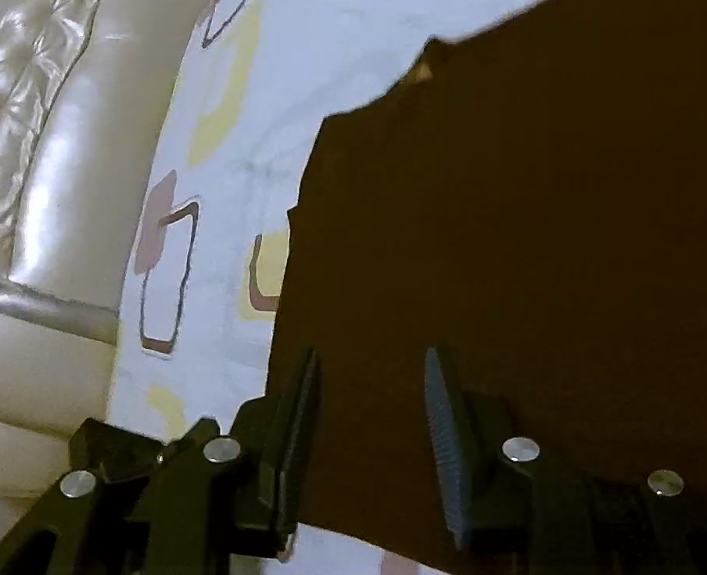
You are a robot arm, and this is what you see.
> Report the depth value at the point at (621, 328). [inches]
5.8 inches.
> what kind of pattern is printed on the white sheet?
rounded rectangle shapes and outlines
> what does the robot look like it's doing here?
It looks like it's handling a piece of cloth, maybe to fold or straighten it.
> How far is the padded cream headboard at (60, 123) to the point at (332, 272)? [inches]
35.9 inches.
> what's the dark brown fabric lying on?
The dark brown fabric is lying on a white patterned sheet.
